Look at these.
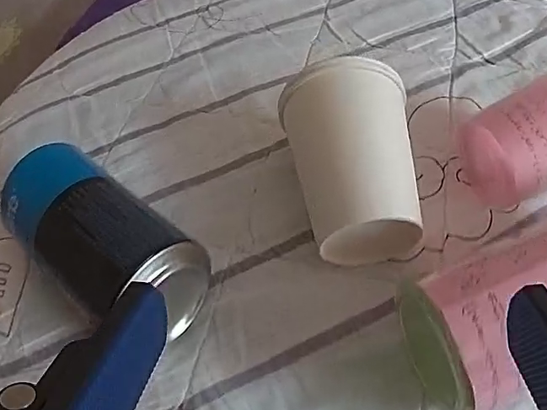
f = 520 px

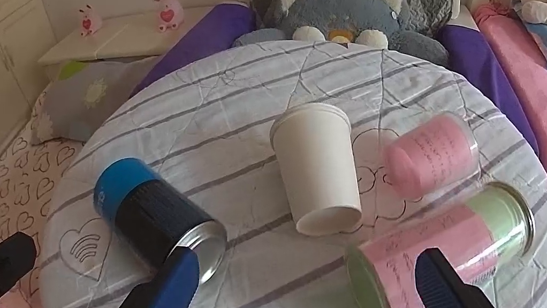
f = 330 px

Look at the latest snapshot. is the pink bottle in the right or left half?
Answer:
Right
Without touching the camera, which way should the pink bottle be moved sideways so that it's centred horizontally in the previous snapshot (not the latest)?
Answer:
Left
